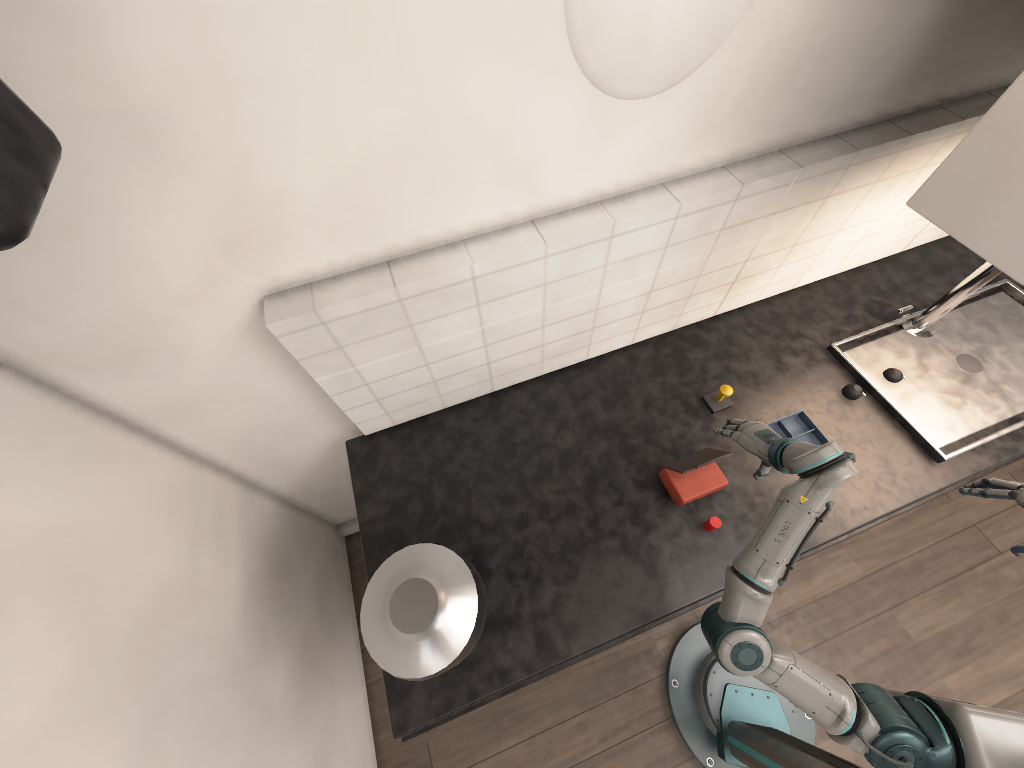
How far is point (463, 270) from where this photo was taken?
810 mm

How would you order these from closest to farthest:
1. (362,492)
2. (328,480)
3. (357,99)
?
(357,99)
(362,492)
(328,480)

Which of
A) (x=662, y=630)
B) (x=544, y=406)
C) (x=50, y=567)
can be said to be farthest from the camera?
(x=662, y=630)

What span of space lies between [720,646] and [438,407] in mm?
872

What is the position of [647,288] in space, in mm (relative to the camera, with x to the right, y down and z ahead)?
(371, -262, 1091)

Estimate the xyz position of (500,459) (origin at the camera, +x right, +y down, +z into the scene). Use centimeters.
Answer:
(-3.3, 21.9, 115.8)

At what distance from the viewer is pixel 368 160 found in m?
0.66

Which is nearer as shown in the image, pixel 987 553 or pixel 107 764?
pixel 107 764

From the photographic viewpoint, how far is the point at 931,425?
1.14 m

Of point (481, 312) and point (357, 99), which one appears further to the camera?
point (481, 312)

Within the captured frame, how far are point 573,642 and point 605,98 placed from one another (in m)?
1.13

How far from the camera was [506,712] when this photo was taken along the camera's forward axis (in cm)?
159.9

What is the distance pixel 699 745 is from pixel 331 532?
5.607ft

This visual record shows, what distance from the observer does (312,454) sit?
52.30 inches

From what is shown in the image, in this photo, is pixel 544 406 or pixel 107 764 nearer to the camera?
pixel 107 764

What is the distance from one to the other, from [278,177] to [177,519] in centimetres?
88.0

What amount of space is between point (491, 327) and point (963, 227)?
0.91 metres

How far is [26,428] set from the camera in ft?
2.35

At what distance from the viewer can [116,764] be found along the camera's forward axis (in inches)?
26.72

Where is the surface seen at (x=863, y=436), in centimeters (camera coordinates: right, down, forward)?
(100.8, 15.1, 114.2)

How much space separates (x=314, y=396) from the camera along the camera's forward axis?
1.09 metres

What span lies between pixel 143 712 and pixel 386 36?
1227mm

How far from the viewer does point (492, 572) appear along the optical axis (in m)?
1.01
